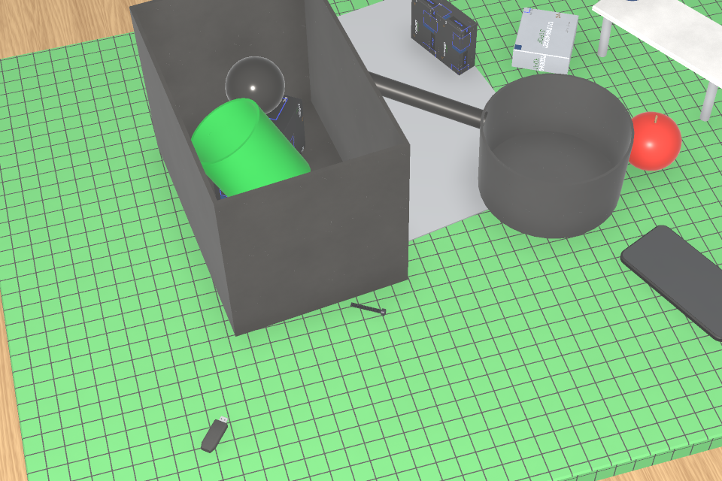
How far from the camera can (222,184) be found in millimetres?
1353

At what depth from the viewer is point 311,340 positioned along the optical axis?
140.9 centimetres

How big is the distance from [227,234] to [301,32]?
35.0 cm

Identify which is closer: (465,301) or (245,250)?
(245,250)

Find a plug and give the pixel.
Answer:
[214,434]

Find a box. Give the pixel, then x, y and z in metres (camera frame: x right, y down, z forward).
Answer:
(444, 33), at (0.103, -0.255, 1.622)

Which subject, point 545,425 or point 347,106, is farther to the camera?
point 347,106

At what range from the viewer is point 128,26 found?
8.645 ft

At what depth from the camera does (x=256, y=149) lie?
4.357 ft

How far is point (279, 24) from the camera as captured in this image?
1.508 meters

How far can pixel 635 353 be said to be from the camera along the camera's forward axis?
139.1 cm

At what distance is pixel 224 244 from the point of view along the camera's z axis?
1.288m

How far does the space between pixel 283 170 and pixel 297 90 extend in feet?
0.872

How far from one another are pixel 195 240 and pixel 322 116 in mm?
226

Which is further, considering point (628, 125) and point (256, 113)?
point (628, 125)

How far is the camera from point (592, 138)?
156.1 centimetres

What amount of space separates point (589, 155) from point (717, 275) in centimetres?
21.6

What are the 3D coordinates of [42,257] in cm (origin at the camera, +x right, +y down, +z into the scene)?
(-35.9, 1.9, 148.4)

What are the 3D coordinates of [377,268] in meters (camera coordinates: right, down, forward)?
(0.018, 0.030, 1.416)
